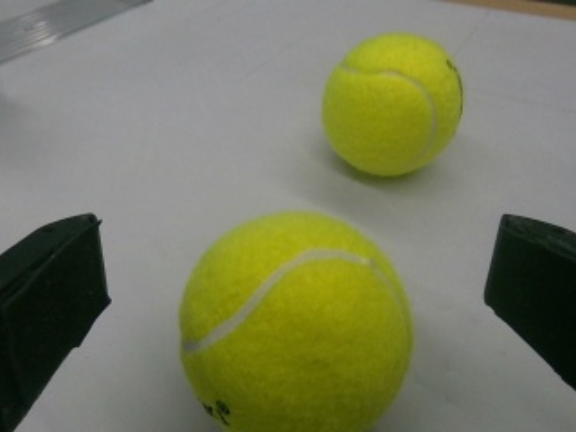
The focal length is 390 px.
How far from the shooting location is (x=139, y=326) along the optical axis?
151mm

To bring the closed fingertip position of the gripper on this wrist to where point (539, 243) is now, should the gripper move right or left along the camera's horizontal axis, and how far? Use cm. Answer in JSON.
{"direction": "right", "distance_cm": 4.8}

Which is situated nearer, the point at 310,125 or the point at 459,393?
the point at 459,393

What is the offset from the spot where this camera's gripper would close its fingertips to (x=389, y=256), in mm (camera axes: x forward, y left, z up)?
(63, -43, -11)

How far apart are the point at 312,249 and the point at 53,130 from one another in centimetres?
22.8

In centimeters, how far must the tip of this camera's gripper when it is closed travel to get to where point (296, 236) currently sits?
1.6

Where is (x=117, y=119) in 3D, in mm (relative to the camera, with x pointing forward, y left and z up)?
(253, 113, 64)

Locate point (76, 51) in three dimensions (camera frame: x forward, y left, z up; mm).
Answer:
(326, 184, 143)

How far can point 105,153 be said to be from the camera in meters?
0.228

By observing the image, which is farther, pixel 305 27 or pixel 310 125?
pixel 305 27

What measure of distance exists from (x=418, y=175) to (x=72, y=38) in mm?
331

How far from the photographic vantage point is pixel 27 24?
0.369 meters

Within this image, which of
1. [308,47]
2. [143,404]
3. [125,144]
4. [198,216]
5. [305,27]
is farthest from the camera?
[305,27]

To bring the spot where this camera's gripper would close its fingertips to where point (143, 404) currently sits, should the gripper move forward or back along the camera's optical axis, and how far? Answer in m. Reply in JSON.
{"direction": "forward", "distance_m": 0.018}

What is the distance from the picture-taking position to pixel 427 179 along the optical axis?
0.687ft

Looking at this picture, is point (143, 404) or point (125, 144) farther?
point (125, 144)

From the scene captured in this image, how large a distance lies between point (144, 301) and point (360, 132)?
0.118 m

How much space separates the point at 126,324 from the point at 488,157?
20.2 centimetres

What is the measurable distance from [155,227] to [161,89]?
0.137 meters

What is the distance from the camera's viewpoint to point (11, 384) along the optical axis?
0.058 meters

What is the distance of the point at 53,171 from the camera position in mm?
217

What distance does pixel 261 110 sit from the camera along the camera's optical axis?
10.10 inches

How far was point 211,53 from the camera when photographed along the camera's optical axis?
31.8 centimetres

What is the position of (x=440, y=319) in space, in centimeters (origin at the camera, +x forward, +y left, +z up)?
(15.4, -5.8, -4.0)

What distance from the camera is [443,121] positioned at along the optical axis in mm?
172

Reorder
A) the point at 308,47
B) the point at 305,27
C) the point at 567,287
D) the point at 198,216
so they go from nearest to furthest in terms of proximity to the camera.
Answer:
the point at 567,287, the point at 198,216, the point at 308,47, the point at 305,27
